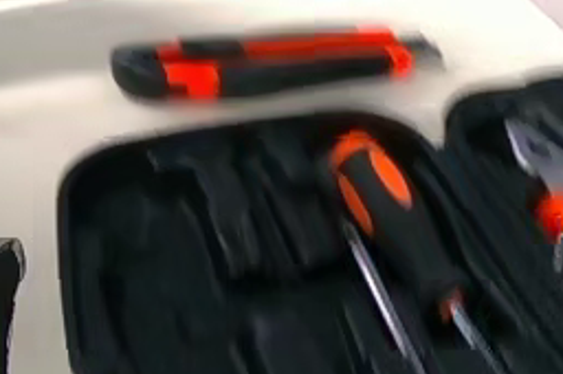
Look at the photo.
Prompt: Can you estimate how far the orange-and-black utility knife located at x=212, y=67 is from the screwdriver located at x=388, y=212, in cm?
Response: That's roughly 12.4 centimeters.

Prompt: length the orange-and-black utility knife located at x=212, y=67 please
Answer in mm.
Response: Around 157 millimeters, longest side.

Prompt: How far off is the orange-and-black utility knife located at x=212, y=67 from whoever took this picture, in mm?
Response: That's 383 millimeters.

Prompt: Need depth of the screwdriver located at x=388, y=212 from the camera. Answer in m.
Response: The camera is 0.300 meters from the screwdriver located at x=388, y=212.

